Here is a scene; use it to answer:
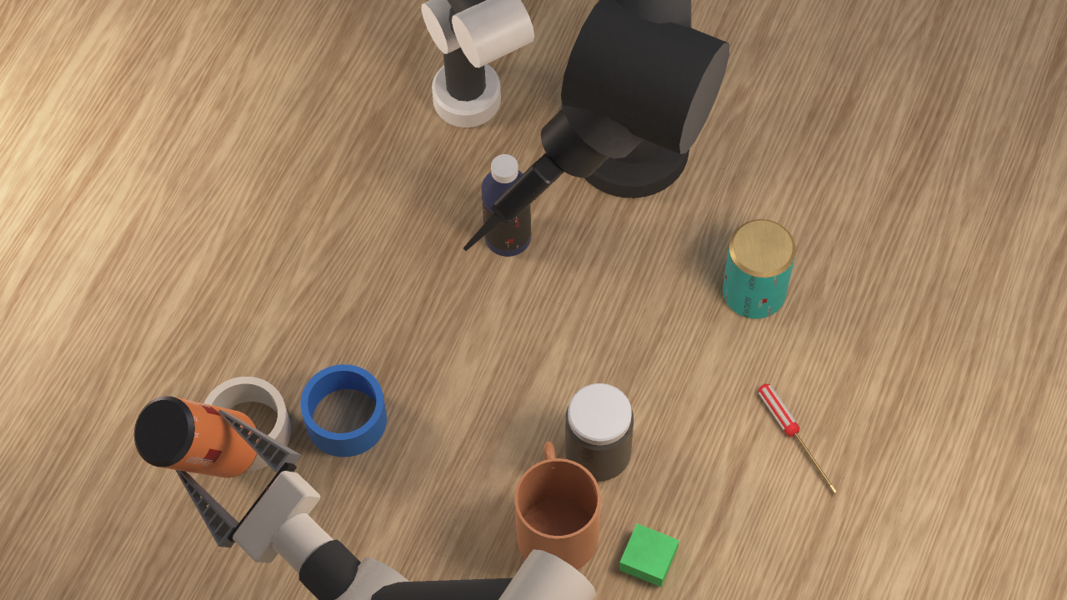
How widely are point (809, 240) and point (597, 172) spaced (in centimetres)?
26.3

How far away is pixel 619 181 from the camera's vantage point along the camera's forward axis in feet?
7.63

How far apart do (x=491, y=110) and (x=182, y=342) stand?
18.26 inches

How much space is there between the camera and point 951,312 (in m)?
2.28

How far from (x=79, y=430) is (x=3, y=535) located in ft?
0.47

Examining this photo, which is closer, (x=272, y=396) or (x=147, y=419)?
(x=147, y=419)

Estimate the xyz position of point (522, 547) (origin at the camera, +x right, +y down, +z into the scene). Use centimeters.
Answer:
(-1.2, 26.6, 212.5)

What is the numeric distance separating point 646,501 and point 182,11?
2.861ft

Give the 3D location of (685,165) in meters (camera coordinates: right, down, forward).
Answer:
(0.182, -0.161, 2.368)

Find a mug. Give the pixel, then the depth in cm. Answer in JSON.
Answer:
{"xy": [558, 510], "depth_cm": 216.8}

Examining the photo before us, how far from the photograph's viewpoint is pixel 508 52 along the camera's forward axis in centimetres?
216.4

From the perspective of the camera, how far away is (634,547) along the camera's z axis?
83.67 inches

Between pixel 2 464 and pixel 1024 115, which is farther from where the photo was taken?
pixel 1024 115

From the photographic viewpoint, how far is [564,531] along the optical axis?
84.90 inches

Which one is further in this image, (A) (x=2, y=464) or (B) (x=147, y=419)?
(A) (x=2, y=464)

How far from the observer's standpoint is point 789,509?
7.117 feet

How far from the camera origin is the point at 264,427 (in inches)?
87.51

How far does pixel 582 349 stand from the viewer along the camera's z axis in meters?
2.26
